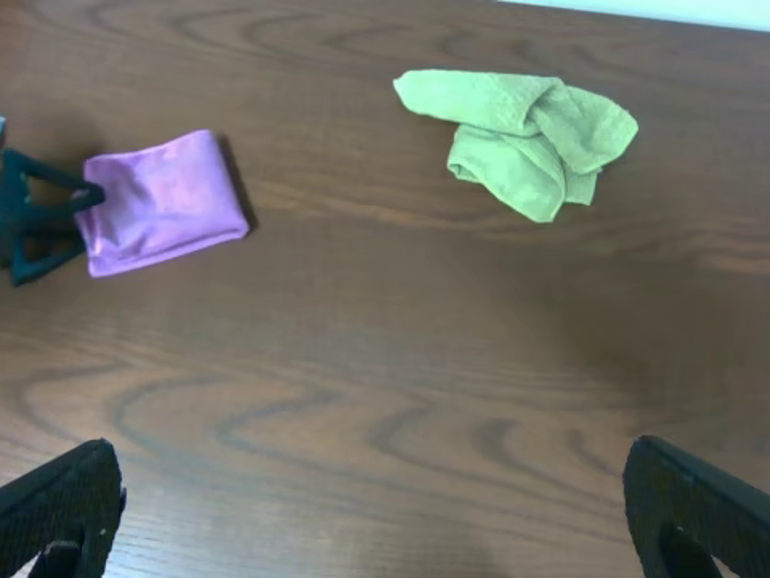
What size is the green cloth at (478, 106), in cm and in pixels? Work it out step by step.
Real span ≈ 22.4 cm
Endpoints: (416, 70), (595, 174)
Span in pixels = √((595 − 416)² + (174 − 70)²) = 207 px
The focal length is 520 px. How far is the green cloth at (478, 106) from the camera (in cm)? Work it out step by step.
Depth = focal length × real span / span in pixels = 520 × 22.4 / 207 = 56.3 cm
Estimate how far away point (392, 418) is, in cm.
46.3
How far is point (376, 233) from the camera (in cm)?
53.3
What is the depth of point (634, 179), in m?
0.564
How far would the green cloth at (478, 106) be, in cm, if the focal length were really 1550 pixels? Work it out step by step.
Depth = focal length × real span / span in pixels = 1550 × 22.4 / 207 = 167.7 cm
